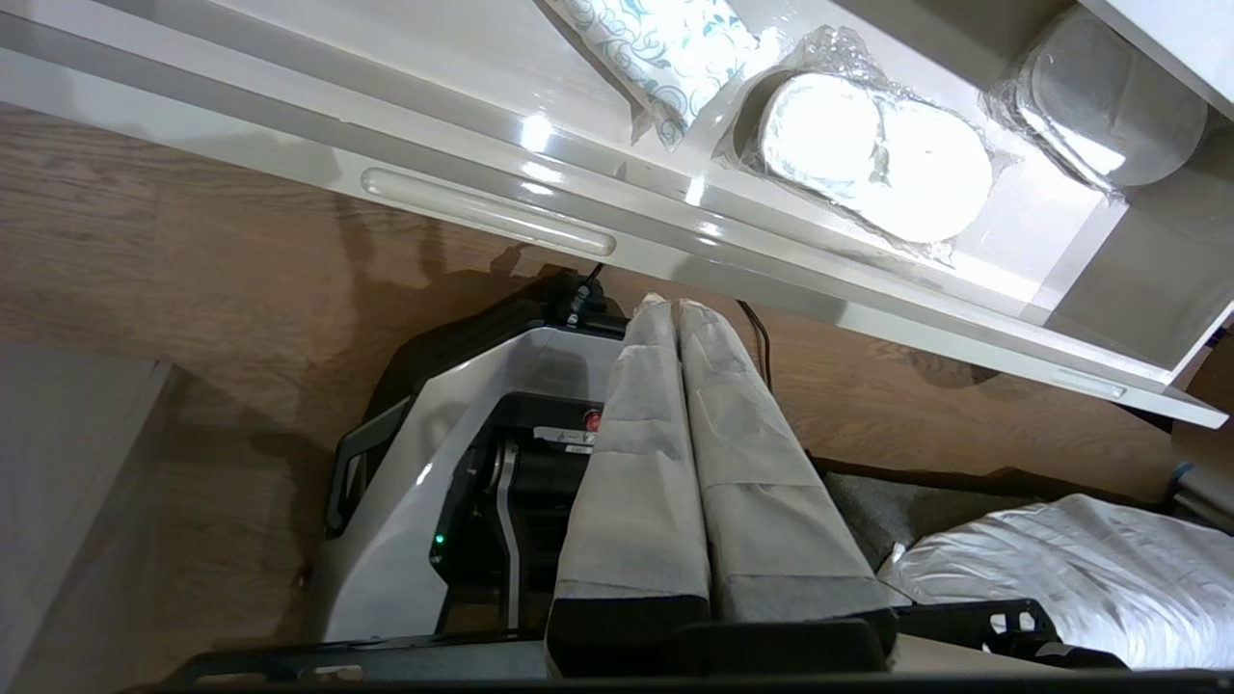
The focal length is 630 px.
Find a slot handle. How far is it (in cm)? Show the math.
Pixel: (487, 211)
Opposite edges: (360, 178), (614, 245)
Apparent size = sqrt((614 - 360)^2 + (245 - 178)^2) = 263 px
True size: about 12.0 cm
Depth = focal length * true size / apparent size = 630 * 12.0 / 263 = 28.7 cm
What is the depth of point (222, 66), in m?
0.262
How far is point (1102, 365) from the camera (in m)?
0.610
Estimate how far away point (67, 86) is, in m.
0.217
